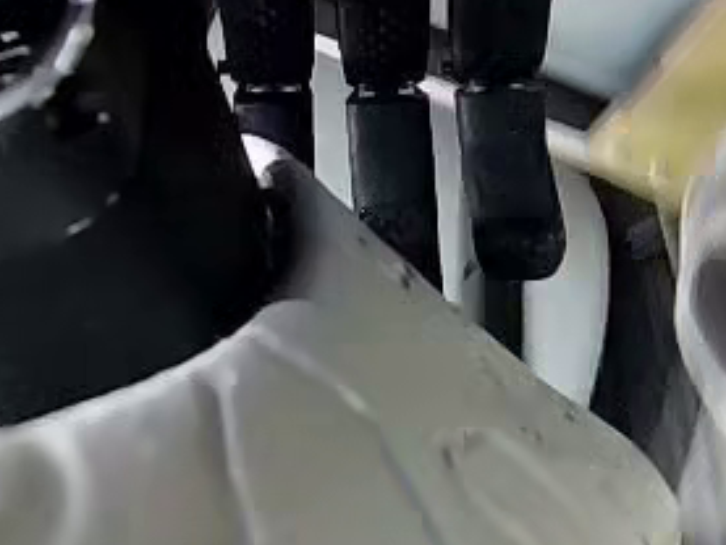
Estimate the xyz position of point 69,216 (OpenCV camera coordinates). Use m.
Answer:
(-0.023, -0.004, 0.060)

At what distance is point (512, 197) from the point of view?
5.90 inches

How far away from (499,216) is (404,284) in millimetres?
67

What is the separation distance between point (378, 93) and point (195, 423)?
3.60 inches

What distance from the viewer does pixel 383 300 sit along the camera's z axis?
0.08 m

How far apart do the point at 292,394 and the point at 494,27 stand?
0.09 metres

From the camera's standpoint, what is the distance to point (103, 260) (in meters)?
0.06

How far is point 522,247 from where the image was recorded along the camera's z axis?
0.491ft

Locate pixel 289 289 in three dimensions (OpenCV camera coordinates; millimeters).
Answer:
(-7, 2, 80)

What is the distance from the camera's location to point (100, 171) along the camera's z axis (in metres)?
0.06

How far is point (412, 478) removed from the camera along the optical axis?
74 mm

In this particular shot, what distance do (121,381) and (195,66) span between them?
0.099 ft

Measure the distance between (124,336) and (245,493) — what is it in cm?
1.7

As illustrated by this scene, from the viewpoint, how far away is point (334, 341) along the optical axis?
0.08 metres

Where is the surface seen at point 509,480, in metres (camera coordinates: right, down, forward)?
(0.014, 0.020, 0.082)

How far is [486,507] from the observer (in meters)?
0.08

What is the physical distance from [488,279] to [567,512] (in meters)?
0.07

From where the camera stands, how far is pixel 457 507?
76 millimetres
